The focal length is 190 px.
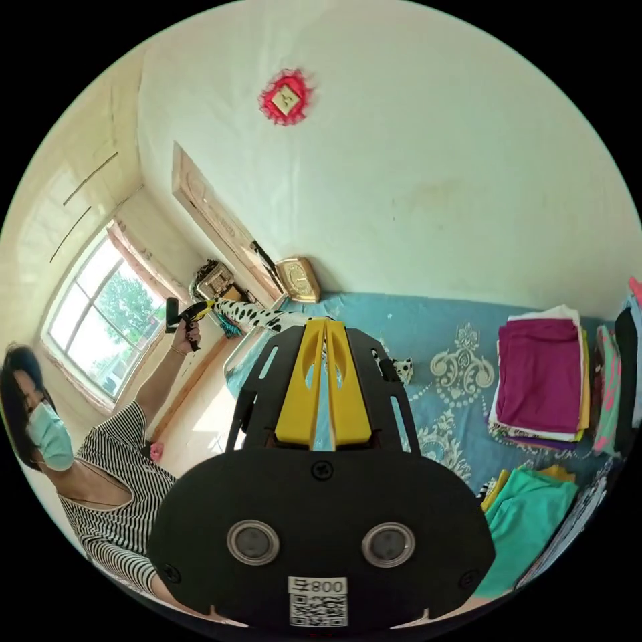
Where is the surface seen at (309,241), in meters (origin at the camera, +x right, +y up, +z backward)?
(-0.077, 0.510, -1.064)

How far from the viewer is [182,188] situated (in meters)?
1.465

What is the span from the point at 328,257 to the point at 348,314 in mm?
369

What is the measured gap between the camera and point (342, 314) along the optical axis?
1.120 meters

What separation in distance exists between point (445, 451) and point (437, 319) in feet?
1.777

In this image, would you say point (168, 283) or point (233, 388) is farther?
point (168, 283)

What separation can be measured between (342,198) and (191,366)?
3742 millimetres

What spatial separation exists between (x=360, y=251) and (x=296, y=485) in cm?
98.0

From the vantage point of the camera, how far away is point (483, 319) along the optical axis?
607 mm

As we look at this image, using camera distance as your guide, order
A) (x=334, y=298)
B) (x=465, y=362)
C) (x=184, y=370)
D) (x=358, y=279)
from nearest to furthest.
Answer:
(x=465, y=362)
(x=358, y=279)
(x=334, y=298)
(x=184, y=370)

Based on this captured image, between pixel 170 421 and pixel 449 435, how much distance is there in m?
4.431

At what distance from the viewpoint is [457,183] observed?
1.273 feet

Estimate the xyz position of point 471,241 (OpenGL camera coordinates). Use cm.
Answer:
(53.9, 30.2, -50.7)

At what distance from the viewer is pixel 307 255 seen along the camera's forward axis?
1.192 meters

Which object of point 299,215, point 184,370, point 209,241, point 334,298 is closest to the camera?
point 299,215

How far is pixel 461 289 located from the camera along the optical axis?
68.9cm

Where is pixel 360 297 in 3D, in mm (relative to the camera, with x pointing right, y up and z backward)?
(235, 170, -1129)

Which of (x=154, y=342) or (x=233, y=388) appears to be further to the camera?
(x=154, y=342)

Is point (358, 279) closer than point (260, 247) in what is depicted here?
Yes

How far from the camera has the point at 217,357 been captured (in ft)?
10.801

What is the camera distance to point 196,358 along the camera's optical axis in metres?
3.058

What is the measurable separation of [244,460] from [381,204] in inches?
32.31

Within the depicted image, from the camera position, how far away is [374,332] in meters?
0.900
